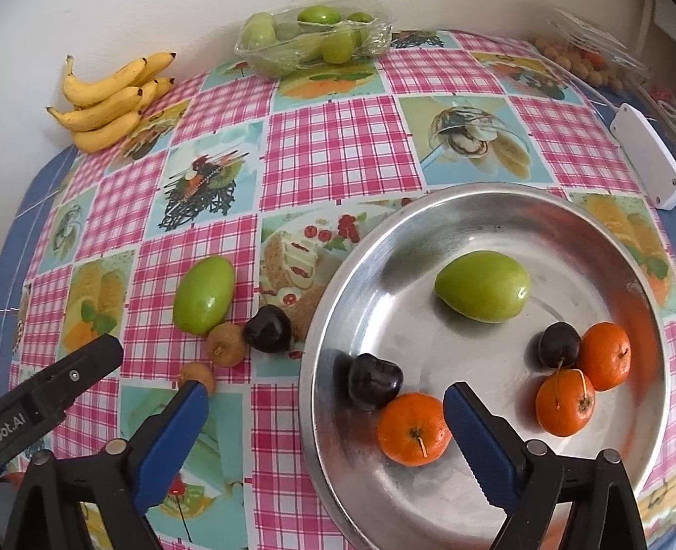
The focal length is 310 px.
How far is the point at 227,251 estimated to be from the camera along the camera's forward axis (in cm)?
21.7

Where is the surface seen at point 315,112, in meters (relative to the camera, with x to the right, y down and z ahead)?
(-0.020, -0.158, 0.266)

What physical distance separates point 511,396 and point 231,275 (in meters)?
0.188

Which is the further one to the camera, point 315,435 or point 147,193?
point 147,193

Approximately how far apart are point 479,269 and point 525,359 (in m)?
0.066

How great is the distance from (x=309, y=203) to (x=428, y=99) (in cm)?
16.4

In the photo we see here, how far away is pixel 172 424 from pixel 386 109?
0.284m

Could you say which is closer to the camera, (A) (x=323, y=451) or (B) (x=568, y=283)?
(A) (x=323, y=451)

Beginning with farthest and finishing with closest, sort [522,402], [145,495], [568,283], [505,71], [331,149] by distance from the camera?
[505,71] → [331,149] → [568,283] → [522,402] → [145,495]

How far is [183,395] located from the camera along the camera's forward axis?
0.275 ft

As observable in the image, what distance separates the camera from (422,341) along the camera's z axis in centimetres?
16.8

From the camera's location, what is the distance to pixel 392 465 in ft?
0.463

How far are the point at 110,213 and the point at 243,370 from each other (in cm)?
26.0

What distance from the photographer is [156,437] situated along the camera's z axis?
0.203 ft

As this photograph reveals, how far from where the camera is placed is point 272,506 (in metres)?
0.139

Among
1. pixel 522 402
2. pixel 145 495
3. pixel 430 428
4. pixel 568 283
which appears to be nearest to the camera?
pixel 145 495

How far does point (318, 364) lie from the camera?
0.465 ft

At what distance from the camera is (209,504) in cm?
14.2

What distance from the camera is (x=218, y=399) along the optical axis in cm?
17.3

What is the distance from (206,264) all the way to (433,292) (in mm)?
143

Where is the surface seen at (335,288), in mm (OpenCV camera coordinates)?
(-1, 7, 155)

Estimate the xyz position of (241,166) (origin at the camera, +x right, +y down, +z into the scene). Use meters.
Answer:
(-0.085, -0.099, 0.253)

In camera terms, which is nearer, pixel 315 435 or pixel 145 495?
pixel 145 495
